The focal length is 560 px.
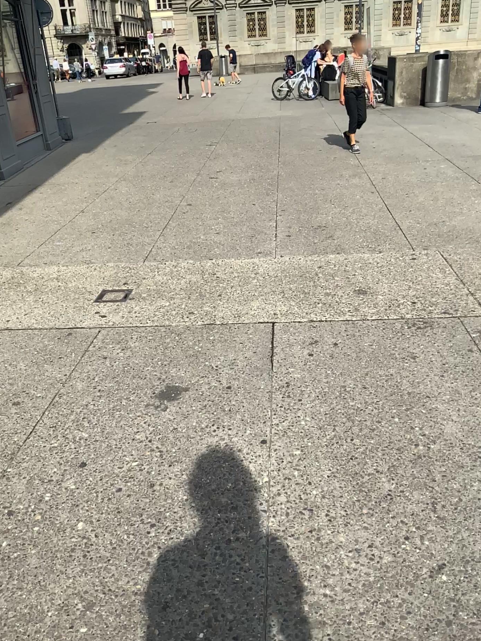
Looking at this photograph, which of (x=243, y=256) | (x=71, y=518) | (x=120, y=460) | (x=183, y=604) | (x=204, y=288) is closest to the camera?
(x=183, y=604)

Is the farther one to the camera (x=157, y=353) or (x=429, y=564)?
(x=157, y=353)

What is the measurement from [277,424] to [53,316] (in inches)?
79.8

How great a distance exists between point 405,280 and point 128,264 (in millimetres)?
2259

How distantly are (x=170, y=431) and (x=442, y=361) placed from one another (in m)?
1.47

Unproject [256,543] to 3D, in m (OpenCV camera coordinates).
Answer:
(0.06, 0.77, 1.92)

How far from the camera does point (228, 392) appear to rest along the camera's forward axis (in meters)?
2.82

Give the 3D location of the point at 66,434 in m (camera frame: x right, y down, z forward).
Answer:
(-0.80, 0.52, 2.57)

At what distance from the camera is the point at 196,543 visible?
6.36 feet

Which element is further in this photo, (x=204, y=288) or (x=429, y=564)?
(x=204, y=288)

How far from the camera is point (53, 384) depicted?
118 inches

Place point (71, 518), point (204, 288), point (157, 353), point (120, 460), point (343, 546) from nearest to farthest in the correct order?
point (343, 546) → point (71, 518) → point (120, 460) → point (157, 353) → point (204, 288)

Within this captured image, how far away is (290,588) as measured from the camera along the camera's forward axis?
5.76ft

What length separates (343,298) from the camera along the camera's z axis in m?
3.77

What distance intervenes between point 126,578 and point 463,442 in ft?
4.70

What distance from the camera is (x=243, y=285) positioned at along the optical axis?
13.6 feet

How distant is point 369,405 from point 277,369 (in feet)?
1.85

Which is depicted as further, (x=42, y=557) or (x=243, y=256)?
(x=243, y=256)

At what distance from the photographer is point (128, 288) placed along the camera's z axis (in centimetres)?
426

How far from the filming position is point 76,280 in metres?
4.49

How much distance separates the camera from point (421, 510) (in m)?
2.01

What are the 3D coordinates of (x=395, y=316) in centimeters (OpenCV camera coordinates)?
(96, -2, 347)

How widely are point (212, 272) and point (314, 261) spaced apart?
815 mm
